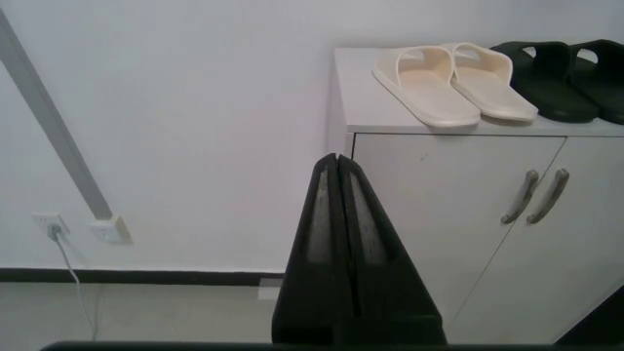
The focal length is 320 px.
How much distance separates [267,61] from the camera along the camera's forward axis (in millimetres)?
511

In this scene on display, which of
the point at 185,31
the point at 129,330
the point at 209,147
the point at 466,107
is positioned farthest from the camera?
the point at 129,330

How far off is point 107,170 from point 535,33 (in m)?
0.818

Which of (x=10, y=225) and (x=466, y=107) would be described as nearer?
(x=466, y=107)

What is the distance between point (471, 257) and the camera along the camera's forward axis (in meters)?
0.441

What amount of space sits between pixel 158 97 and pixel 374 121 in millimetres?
411

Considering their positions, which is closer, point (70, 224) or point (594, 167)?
point (594, 167)

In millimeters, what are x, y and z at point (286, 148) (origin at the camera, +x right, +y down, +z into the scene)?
(-45, -60, 606)

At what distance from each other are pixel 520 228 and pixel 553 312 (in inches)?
10.84

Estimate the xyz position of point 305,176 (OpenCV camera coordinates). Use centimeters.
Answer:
(-0.8, -0.6, 64.6)

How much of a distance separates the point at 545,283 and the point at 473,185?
278mm

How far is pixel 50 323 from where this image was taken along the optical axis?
0.793 metres

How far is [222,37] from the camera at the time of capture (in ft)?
1.594

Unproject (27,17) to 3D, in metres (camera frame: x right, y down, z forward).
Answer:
(-0.417, -0.242, 0.460)

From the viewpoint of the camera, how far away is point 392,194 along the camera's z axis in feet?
1.166

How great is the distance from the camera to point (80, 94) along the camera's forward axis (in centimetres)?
53.3

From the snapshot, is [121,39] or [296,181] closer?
[121,39]

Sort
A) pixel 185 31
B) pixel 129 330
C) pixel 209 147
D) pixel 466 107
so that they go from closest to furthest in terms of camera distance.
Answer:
1. pixel 466 107
2. pixel 185 31
3. pixel 209 147
4. pixel 129 330

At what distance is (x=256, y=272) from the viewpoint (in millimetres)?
842

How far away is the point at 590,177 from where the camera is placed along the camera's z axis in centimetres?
35.3

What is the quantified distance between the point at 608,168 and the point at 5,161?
0.975 metres

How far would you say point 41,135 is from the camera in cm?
57.7

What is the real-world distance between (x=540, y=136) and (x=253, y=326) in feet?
2.456
